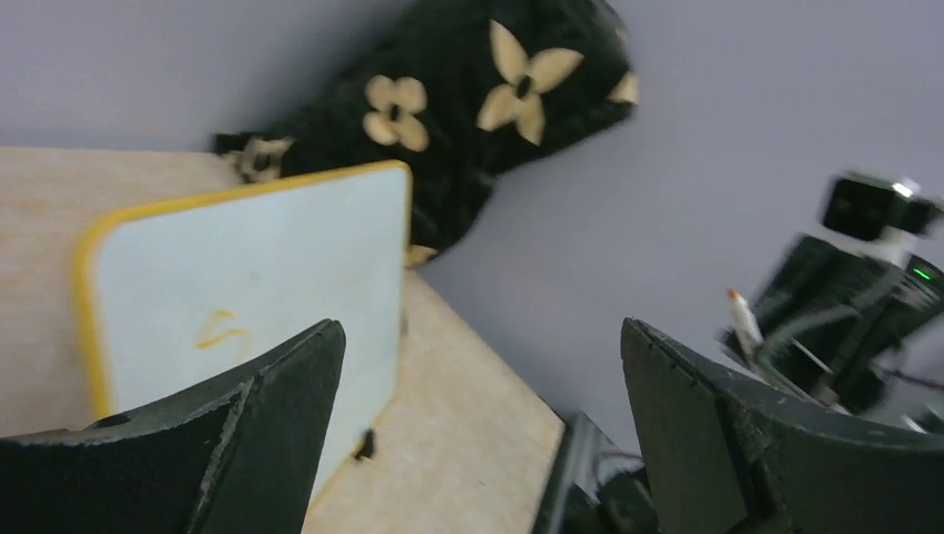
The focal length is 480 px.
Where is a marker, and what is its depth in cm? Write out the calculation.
Pixel: (745, 323)
Edge pixels: (731, 288), (754, 349)
Span in the image = √((754 − 731)² + (349 − 288)²) = 65 px
Actual span ≈ 3.7 cm
Distance from the camera = focal length × actual span ÷ span in the image = 480 × 3.7 ÷ 65 = 27.3 cm
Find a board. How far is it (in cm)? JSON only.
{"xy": [214, 272], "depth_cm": 26.2}
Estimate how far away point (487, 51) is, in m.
0.644
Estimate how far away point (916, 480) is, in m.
0.048
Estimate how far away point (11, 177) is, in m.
0.474
